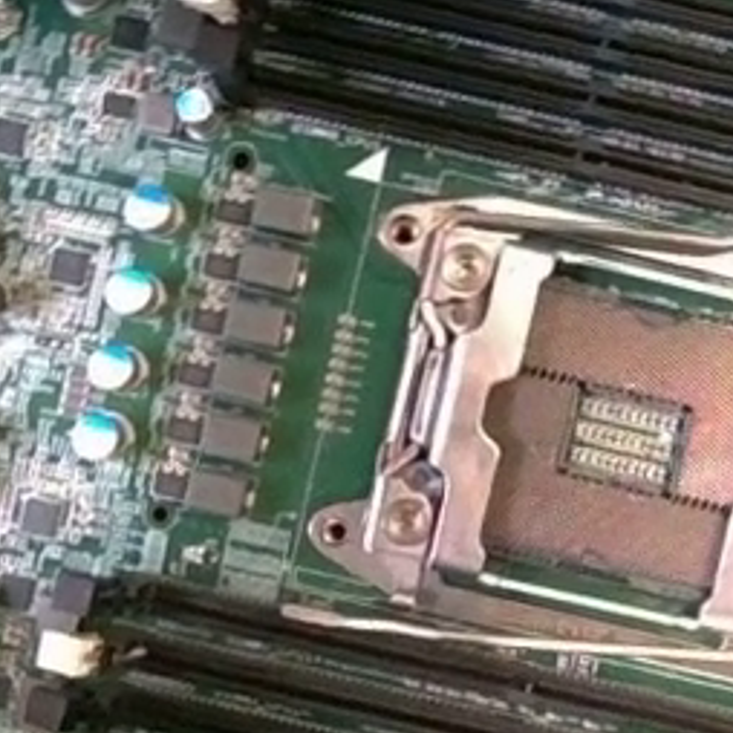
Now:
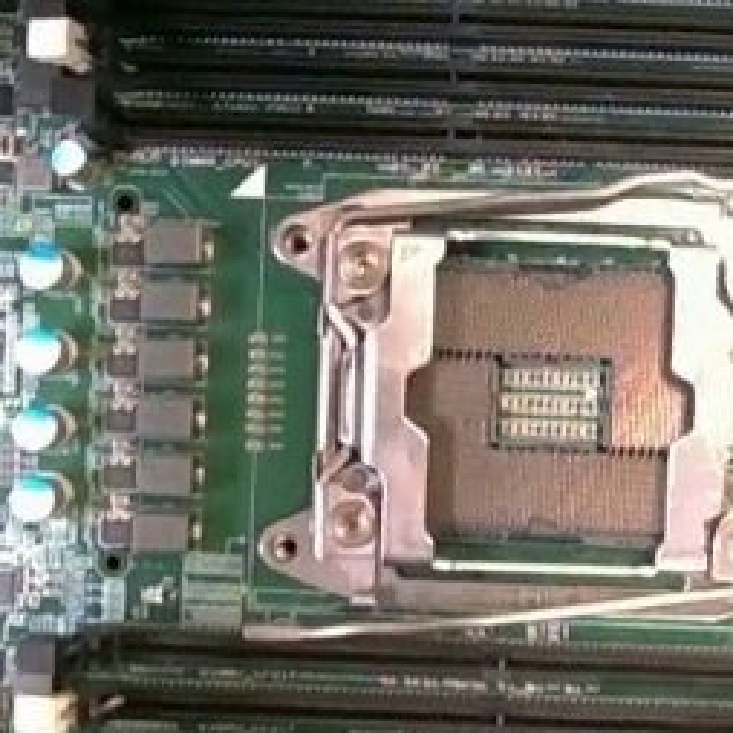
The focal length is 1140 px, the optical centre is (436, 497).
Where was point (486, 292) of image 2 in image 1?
[582, 318]
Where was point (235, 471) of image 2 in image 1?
[299, 447]
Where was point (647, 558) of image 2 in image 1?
[691, 610]
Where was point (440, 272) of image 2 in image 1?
[542, 290]
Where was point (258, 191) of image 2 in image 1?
[374, 175]
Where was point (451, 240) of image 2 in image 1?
[558, 261]
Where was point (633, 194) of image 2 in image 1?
out of view
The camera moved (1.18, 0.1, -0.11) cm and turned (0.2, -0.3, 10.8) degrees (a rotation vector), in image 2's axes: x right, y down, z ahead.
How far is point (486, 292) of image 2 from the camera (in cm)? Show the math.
Match in image 1: (582, 318)
Lens distortion: small
Without the rotation = (582, 318) rotated by (-0.2, 0.3, -10.8) degrees = (552, 297)
Shift in x = 552 - 486 = 66 px
Pixels from centre = 552 - 436 = 116 px
Depth = (focal length × move right - pixels from centre × move ahead) / shift = (1140 × 1.18 - 116 × (-0.11)) / 66 = (1345.2 - (-12.76)) / 66 = 1357.96 / 66 = 20.6 cm
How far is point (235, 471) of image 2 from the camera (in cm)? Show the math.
Match in image 1: (299, 447)
Lens distortion: small
Without the rotation = (299, 447) rotated by (-0.2, 0.3, -10.8) degrees = (298, 477)
Shift in x = 298 - 235 = 63 px
Pixels from centre = 298 - 436 = -138 px
Depth = (focal length × move right - pixels from centre × move ahead) / shift = (1140 × 1.18 - (-138) × (-0.11)) / 63 = (1345.2 - 15.18) / 63 = 1330.02 / 63 = 21.1 cm
